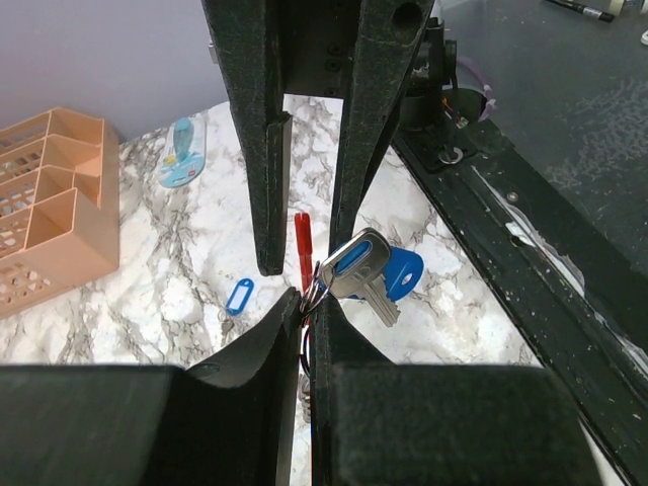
Comparing how far the spot at (500, 124) and the spot at (127, 182) are from the camera, the farther is the spot at (127, 182).
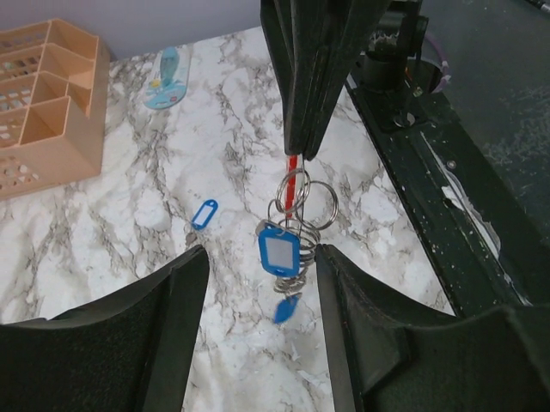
Comparing how far the spot at (192, 70) and the spot at (384, 40) are from the camera, the farther is the spot at (192, 70).
